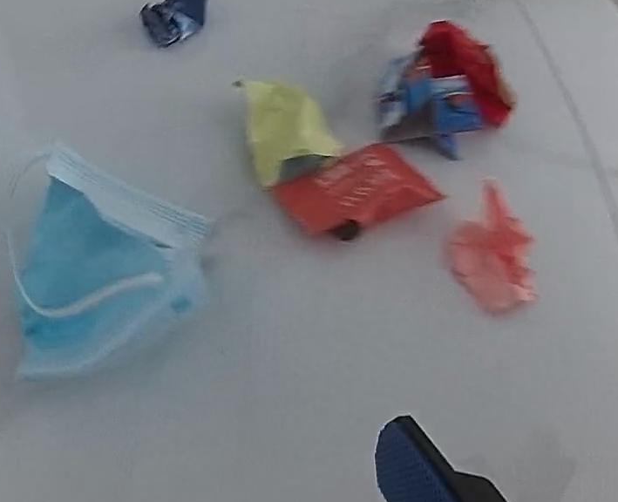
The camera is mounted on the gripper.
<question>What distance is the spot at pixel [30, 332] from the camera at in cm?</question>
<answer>Roughly 21 centimetres</answer>
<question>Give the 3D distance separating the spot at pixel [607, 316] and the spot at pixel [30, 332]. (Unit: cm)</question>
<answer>Roughly 33 centimetres</answer>
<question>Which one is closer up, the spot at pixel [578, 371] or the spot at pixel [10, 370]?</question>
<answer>The spot at pixel [10, 370]</answer>
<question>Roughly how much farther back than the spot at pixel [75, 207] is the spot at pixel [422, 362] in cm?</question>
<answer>Roughly 7 centimetres</answer>
